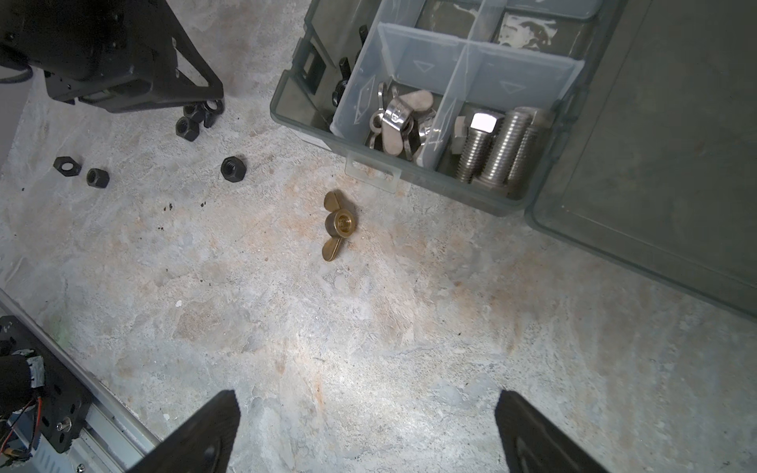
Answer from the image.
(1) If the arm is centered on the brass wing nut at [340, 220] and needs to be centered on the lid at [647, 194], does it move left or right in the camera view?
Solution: right
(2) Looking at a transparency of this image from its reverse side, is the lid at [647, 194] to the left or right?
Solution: left
